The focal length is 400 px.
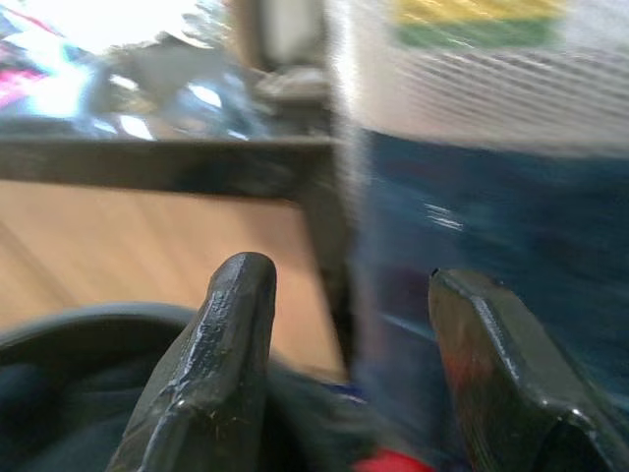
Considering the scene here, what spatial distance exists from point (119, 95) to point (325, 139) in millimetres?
797

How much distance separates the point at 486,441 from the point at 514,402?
0.044 ft

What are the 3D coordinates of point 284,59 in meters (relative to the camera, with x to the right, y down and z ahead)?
(-0.035, -0.187, 0.422)

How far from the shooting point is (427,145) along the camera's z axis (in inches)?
11.43

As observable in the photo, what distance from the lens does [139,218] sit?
0.782 m

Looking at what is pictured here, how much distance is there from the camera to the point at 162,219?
74.9cm

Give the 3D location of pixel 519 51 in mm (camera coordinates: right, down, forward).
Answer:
(108, -99, 213)

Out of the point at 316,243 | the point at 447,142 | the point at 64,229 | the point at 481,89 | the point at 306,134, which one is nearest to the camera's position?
the point at 481,89

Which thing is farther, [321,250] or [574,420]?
[321,250]

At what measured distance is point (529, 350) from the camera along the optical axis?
64 mm

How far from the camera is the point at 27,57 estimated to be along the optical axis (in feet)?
3.141

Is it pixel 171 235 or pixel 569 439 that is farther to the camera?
pixel 171 235

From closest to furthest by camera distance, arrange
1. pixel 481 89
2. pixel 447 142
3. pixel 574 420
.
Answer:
pixel 574 420 < pixel 481 89 < pixel 447 142

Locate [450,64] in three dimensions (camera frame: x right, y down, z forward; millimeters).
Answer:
(79, -102, 236)

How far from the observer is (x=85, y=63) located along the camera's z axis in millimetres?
991

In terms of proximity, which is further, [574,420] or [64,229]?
[64,229]

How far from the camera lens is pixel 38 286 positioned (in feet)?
3.440

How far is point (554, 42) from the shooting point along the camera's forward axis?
0.665 ft

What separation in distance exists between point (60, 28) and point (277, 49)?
0.928 metres

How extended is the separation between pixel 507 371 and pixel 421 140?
0.249m

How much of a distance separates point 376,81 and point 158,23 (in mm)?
835

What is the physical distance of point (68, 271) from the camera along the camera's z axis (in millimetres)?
1060
